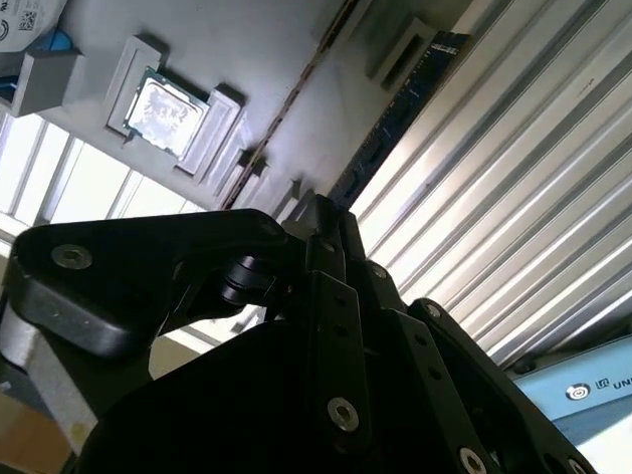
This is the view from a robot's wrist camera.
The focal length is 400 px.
Looking from the camera, how much further away is pixel column 552, row 190 than pixel column 323, row 392 in centimeters? Just the number.
=> 19.1
closer to camera: pixel column 53, row 267 or pixel column 163, row 230?
=> pixel column 53, row 267
How far is pixel column 520, row 164 beyond pixel column 298, row 62 as seen from the camera in centimeters? Just the number.
=> 3.3
